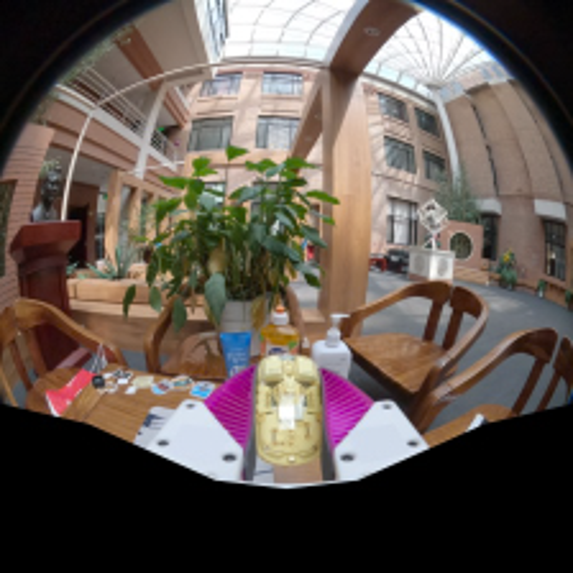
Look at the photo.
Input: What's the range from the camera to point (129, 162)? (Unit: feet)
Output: 13.1 ft.
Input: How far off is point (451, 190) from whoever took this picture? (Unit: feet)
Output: 20.5 ft.
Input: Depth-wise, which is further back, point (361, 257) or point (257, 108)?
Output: Point (257, 108).
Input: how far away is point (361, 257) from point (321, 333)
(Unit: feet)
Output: 2.1 ft.
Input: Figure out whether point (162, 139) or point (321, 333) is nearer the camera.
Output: Point (321, 333).
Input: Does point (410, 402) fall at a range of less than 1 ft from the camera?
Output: No.
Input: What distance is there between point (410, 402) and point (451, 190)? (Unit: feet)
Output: 30.0 ft.
